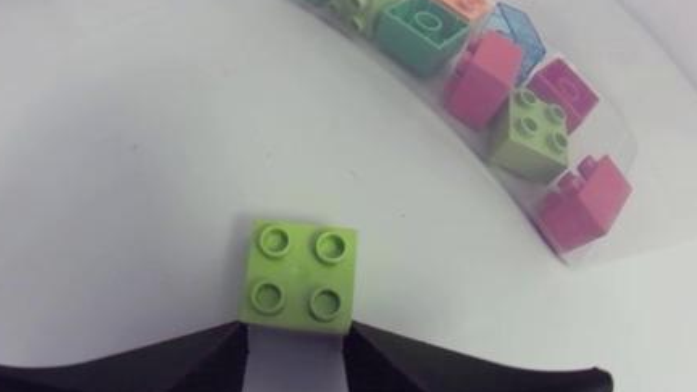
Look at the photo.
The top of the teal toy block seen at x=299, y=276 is 2.6 cm above the table.
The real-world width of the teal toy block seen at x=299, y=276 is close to 3.0 cm.
